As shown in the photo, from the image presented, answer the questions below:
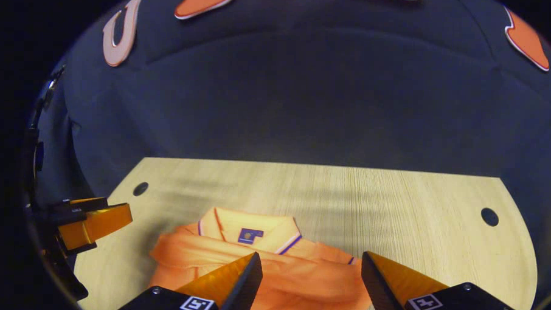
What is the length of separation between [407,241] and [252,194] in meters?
0.293

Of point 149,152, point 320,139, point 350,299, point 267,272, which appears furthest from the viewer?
point 149,152

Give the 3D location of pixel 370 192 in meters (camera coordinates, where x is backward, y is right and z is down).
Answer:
(-0.327, 0.175, 0.078)

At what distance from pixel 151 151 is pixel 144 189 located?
0.516ft

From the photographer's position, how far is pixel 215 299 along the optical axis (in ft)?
0.233

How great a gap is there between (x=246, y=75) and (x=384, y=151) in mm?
300

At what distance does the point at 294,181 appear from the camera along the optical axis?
38.6cm

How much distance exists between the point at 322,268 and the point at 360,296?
7.0cm

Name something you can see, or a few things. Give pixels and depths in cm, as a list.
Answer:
- orange polo shirt (287,300): 18.2 cm
- light wooden table (415,209): 26.9 cm

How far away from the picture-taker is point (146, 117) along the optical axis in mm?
425

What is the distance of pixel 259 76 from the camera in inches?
11.75

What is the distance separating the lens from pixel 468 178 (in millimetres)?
295

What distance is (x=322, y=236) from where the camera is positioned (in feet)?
0.869

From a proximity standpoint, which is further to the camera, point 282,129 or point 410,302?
point 282,129

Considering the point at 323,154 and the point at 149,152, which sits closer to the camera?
the point at 323,154

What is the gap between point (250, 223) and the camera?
30.3 cm

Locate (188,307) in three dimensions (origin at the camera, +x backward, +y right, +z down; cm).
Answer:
(-5.5, -4.4, 7.3)

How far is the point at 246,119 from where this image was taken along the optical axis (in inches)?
14.68
